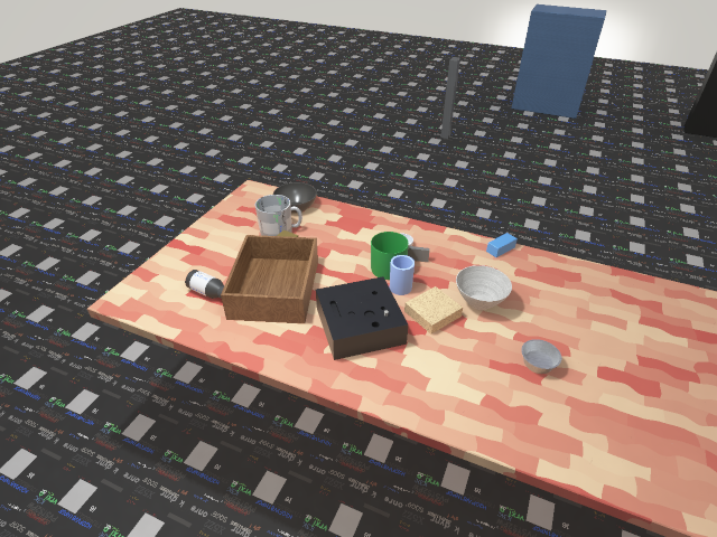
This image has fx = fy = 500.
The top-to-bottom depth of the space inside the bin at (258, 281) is 0.070 m.
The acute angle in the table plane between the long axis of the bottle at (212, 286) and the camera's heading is 60°.
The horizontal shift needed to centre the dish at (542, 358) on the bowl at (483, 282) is 0.204 m.
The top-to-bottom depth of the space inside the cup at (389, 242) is 0.081 m.
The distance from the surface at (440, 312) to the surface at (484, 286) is 0.156 m.
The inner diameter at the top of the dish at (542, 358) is 0.072 m.
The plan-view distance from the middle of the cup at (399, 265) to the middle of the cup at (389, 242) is 0.079 m.
